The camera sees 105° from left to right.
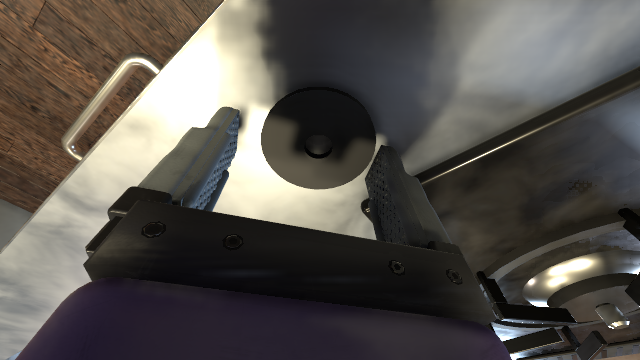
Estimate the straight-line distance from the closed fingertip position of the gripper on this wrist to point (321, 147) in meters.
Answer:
0.008

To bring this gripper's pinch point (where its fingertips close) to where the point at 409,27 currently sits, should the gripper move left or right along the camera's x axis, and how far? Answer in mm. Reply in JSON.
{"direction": "right", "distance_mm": 48}

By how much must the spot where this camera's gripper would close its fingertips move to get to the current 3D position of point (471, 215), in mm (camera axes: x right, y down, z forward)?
(114, 45, 22)

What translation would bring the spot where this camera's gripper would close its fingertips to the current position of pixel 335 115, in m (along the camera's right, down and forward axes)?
(0.016, -0.015, -0.018)

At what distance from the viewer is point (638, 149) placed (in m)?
0.138

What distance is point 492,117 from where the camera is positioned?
0.139 metres

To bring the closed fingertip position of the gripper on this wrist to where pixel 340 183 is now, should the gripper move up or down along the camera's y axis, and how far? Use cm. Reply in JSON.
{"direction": "down", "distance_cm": 2.2}

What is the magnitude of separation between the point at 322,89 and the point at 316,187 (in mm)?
66

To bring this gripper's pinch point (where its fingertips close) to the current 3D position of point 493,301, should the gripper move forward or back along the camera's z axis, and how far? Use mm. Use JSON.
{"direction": "forward", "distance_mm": 48}

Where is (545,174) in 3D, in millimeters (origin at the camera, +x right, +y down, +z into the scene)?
(137, -3, 150)

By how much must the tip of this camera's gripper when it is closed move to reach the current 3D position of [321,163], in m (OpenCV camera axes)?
(0.008, 0.010, 0.002)

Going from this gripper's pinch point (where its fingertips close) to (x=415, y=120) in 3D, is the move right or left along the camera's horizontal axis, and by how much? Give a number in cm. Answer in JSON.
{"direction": "right", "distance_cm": 6.2}

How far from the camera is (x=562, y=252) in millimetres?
202

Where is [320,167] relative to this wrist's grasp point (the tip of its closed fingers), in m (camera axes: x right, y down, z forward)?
(0.007, 0.012, 0.004)

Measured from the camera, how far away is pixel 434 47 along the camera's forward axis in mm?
117

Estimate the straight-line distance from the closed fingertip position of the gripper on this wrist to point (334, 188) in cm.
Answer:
3.8

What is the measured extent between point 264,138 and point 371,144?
63 millimetres

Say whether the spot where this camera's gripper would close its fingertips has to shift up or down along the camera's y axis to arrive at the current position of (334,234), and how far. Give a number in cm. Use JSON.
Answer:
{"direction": "down", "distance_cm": 3.5}

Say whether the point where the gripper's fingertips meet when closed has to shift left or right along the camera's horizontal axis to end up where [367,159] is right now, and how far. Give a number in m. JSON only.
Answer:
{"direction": "right", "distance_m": 0.036}

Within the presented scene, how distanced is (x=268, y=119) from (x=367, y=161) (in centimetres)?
6.4
